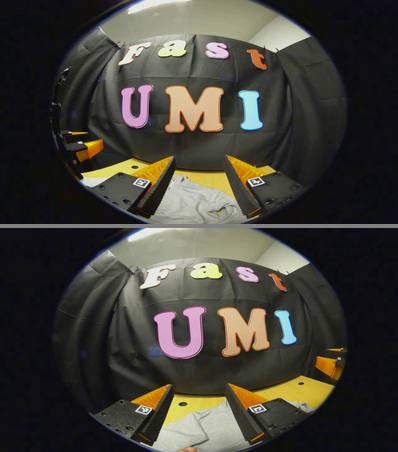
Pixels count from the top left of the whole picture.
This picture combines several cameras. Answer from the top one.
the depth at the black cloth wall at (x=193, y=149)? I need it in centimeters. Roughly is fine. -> 59 centimeters
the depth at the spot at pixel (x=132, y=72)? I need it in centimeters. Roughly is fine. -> 57 centimeters
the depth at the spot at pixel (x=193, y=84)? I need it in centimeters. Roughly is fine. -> 62 centimeters
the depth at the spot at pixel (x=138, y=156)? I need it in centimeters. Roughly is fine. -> 60 centimeters
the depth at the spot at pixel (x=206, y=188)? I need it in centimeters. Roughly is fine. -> 36 centimeters
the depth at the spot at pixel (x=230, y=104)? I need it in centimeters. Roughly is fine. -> 62 centimeters
